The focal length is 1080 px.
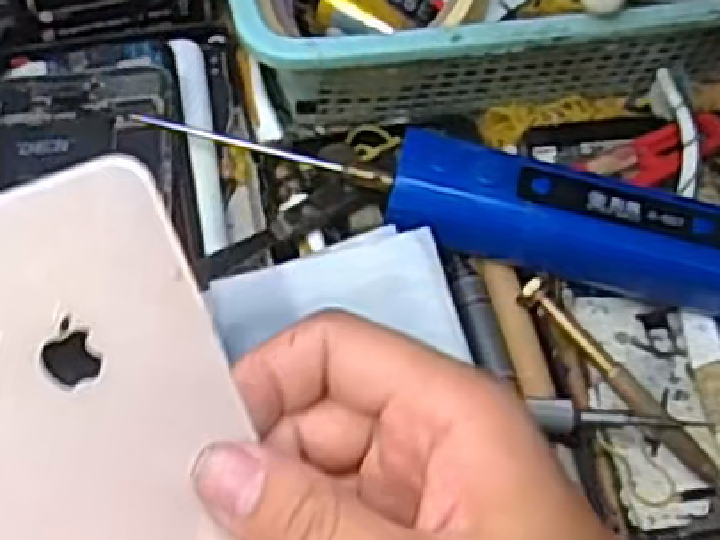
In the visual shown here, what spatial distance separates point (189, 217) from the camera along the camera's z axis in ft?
1.28

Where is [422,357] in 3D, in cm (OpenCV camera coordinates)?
(1.5, 2.1, 26.4)

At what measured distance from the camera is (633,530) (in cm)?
36.5

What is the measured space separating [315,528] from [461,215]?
0.508 ft

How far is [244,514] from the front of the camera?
0.26 m

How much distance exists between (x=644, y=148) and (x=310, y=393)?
8.57 inches

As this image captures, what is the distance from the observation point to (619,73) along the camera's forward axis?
443mm

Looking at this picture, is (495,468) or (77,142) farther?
(77,142)

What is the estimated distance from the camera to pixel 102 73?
0.41 metres

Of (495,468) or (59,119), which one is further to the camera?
(59,119)

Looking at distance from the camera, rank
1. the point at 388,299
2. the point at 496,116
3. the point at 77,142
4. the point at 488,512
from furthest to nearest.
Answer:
the point at 496,116
the point at 77,142
the point at 388,299
the point at 488,512

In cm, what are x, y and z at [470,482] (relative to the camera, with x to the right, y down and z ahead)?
(2.6, 4.9, 25.3)

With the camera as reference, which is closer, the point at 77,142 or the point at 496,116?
the point at 77,142

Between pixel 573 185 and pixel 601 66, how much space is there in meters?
0.08

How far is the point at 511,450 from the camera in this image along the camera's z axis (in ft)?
0.83

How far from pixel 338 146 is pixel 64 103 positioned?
0.11 m

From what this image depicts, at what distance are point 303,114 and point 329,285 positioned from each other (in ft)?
0.34

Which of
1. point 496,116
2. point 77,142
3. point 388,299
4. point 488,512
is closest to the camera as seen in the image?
point 488,512

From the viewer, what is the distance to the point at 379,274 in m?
0.36

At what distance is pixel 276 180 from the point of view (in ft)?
1.34

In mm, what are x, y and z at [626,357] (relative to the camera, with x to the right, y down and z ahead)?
(99, 32, 400)

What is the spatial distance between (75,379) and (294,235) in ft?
0.46

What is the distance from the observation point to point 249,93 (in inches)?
16.61
